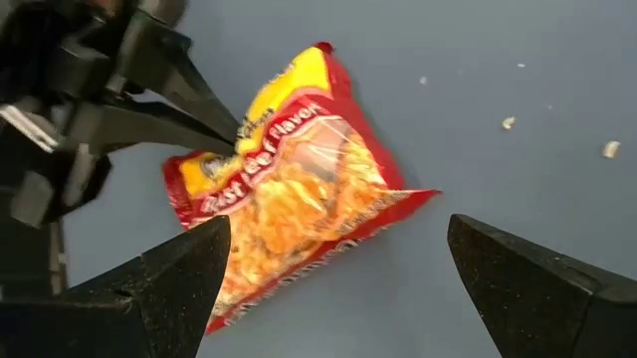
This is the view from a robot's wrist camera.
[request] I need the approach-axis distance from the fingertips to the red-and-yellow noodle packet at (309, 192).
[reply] About 4.2 cm
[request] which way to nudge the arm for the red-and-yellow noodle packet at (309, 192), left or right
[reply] Left
